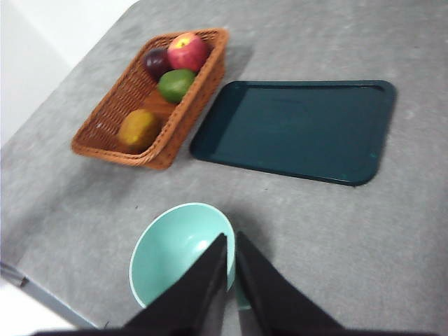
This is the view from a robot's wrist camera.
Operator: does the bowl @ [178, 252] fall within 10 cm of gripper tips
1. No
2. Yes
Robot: 1. No
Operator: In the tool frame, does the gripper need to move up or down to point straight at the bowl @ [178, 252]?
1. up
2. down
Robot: 2. down
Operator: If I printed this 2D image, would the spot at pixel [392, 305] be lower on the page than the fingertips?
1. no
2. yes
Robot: 2. yes
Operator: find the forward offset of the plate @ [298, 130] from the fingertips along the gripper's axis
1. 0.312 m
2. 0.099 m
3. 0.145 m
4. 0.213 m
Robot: 1. 0.312 m
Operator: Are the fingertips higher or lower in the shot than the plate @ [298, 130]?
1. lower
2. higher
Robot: 1. lower
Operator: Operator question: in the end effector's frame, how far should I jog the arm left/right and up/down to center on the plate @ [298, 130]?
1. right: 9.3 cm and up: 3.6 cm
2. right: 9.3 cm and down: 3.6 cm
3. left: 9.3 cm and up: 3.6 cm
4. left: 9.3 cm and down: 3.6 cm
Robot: 2. right: 9.3 cm and down: 3.6 cm
